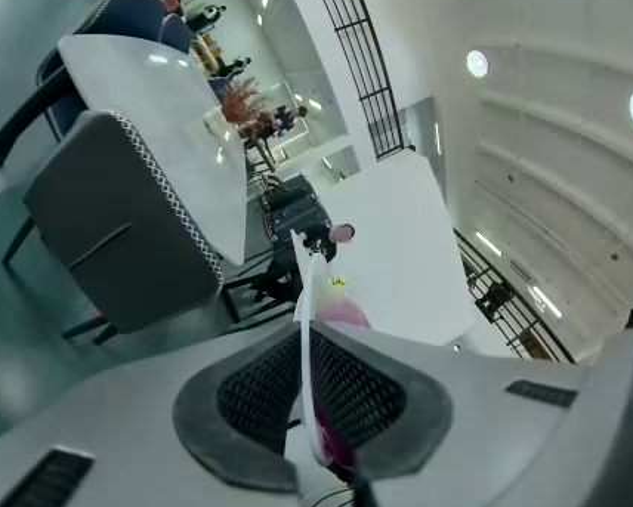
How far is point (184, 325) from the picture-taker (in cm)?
120.3

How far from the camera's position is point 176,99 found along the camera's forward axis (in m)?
0.53

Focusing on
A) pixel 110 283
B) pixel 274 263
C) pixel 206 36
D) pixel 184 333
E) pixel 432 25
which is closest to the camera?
pixel 110 283

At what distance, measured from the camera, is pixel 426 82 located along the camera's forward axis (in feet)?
13.31

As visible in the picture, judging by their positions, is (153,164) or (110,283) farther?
(110,283)

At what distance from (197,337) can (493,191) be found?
306.74 inches

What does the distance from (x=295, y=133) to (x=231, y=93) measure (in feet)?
19.34

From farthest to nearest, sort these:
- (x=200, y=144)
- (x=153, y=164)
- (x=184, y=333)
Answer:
(x=184, y=333)
(x=200, y=144)
(x=153, y=164)

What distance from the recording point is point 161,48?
1.692 ft

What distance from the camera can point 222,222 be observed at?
1.878ft

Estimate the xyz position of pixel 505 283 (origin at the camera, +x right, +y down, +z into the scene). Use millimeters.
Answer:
(3939, 756, 4025)

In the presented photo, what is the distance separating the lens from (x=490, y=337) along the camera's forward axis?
3.60 m

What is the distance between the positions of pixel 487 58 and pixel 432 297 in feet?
14.30

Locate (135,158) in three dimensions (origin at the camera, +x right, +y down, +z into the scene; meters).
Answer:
(-0.214, -0.104, 0.199)

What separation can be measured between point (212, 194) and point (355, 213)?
3.78 metres

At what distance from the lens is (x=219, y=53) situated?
498.3cm

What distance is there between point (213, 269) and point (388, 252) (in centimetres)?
342.5

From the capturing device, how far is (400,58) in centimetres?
359.4

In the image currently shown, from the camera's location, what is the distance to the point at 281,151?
602.6 centimetres

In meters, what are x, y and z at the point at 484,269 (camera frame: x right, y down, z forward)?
(3.669, 0.469, 4.378)

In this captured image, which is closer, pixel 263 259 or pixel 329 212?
pixel 263 259

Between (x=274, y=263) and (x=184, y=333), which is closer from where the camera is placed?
(x=184, y=333)

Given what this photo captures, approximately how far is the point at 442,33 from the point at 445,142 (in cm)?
280.7
